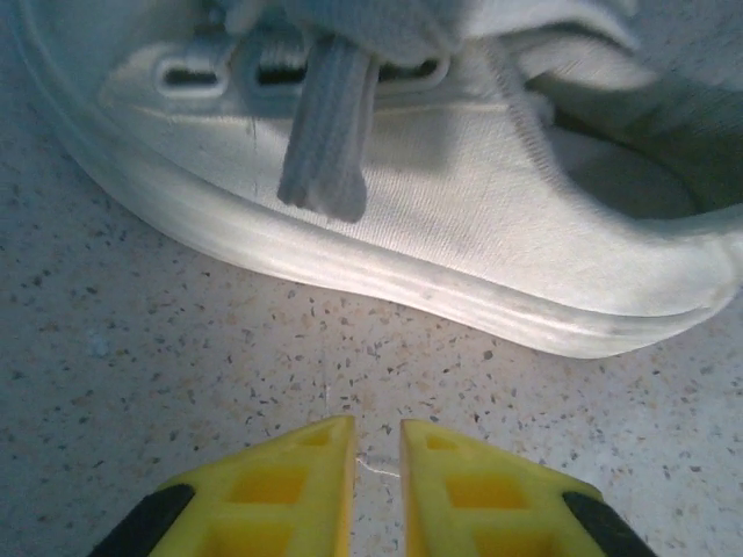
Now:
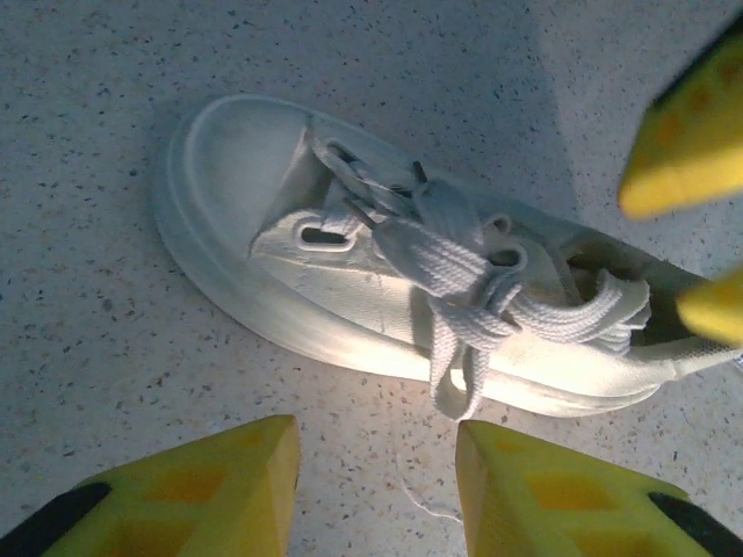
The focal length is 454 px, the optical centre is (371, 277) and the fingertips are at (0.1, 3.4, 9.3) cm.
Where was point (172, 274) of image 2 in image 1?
[64, 160]
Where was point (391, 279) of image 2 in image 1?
[274, 126]
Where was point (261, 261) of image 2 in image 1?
[113, 113]
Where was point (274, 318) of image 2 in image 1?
[146, 194]
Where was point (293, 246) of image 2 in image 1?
[153, 92]
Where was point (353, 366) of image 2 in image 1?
[275, 271]
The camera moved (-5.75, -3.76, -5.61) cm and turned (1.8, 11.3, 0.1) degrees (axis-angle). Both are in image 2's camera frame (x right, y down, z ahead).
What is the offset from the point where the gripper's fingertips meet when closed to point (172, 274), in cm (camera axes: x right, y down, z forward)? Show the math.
Same point in image 1: (64, 160)
Lens distortion: small
With the camera's turn undone = (64, 160) rotated by (-1.8, -11.3, -0.1) degrees = (-85, 156)
Shift in x = -85 - 172 = -257 px
Pixels from centre = -85 - 371 = -456 px
Depth = (focal length * move right - pixels from centre * move ahead) / shift = (454 * (-5.75) - (-456) * (-5.61)) / (-257) = (-2610.5 - 2558.16) / (-257) = -5168.66 / (-257) = 20.1 cm
Right of the camera = (x - centre x) * depth / focal length = (172 - 371) * 20.1 / 454 = -8.8 cm
Down from the camera = (y - centre y) * depth / focal length = (274 - 277) * 20.1 / 454 = -0.1 cm
Offset = (right, down, depth) - fingertips = (-8.8, -0.1, 20.1) - (0.1, 3.4, 9.3) = (-8.9, -3.5, 10.8) cm
Between the fingers? no
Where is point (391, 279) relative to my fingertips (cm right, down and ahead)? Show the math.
Same point in image 1: (274, 126)
Lens distortion: small
With the camera's turn undone = (274, 126) rotated by (-1.8, -11.3, -0.1) degrees = (176, 133)
Shift in x = 176 - 391 = -215 px
Pixels from centre = 176 - 371 = -195 px
Depth = (focal length * move right - pixels from centre * move ahead) / shift = (454 * (-5.75) - (-195) * (-5.61)) / (-215) = (-2610.5 - 1093.95) / (-215) = -3704.45 / (-215) = 17.2 cm
Right of the camera = (x - centre x) * depth / focal length = (391 - 371) * 17.2 / 454 = 0.8 cm
Down from the camera = (y - centre y) * depth / focal length = (279 - 277) * 17.2 / 454 = 0.1 cm
Offset = (right, down, depth) - fingertips = (0.8, 0.1, 17.2) - (0.1, 3.4, 9.3) = (0.7, -3.3, 7.9) cm
Between the fingers? no
